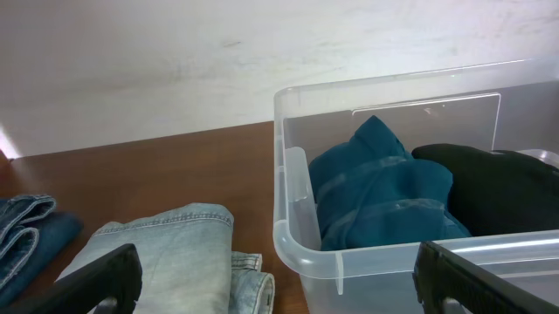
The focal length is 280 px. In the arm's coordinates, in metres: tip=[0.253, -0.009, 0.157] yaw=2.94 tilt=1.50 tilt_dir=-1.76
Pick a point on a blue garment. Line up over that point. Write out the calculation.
Blue garment: pixel (381, 190)
Where the gripper would land: below the image
Error right in the image ≈ 0.086 m
Error up in the image ≈ 0.154 m
Image right, in the arm's axes = (cos(yaw), sin(yaw)) = (cos(2.94), sin(2.94)) = (-0.980, 0.200)
Image up, in the arm's axes = (-sin(yaw), cos(yaw)) = (-0.200, -0.980)
Move = error right * image right + error up * image up = 0.086 * (-0.980, 0.200) + 0.154 * (-0.200, -0.980) = (-0.115, -0.134) m
New position = tip + move = (0.253, -0.009) + (-0.115, -0.134) = (0.138, -0.143) m
Length of the move = sqrt((-0.115)^2 + (-0.134)^2) = 0.177 m
Already lined up (within 0.02 m)? 0.177 >= 0.02, so no
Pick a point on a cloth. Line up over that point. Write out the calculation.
Cloth: pixel (503, 196)
Where the gripper would land: below the image
Error right in the image ≈ 0.185 m
Error up in the image ≈ 0.132 m
Image right, in the arm's axes = (cos(yaw), sin(yaw)) = (cos(2.94), sin(2.94)) = (-0.980, 0.200)
Image up, in the arm's axes = (-sin(yaw), cos(yaw)) = (-0.200, -0.980)
Move = error right * image right + error up * image up = 0.185 * (-0.980, 0.200) + 0.132 * (-0.200, -0.980) = (-0.208, -0.092) m
New position = tip + move = (0.253, -0.009) + (-0.208, -0.092) = (0.045, -0.101) m
Length of the move = sqrt((-0.208)^2 + (-0.092)^2) = 0.227 m
Already lined up (within 0.02 m)? 0.227 >= 0.02, so no
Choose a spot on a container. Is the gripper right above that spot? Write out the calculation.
Container: pixel (484, 107)
Where the gripper would land: below the image
Error right in the image ≈ 0.261 m
Error up in the image ≈ 0.292 m
Image right, in the arm's axes = (cos(yaw), sin(yaw)) = (cos(2.94), sin(2.94)) = (-0.980, 0.200)
Image up, in the arm's axes = (-sin(yaw), cos(yaw)) = (-0.200, -0.980)
Move = error right * image right + error up * image up = 0.261 * (-0.980, 0.200) + 0.292 * (-0.200, -0.980) = (-0.314, -0.234) m
New position = tip + move = (0.253, -0.009) + (-0.314, -0.234) = (-0.061, -0.243) m
Length of the move = sqrt((-0.314)^2 + (-0.234)^2) = 0.392 m
Lined up (within 0.02 m)? 0.392 >= 0.02, so no
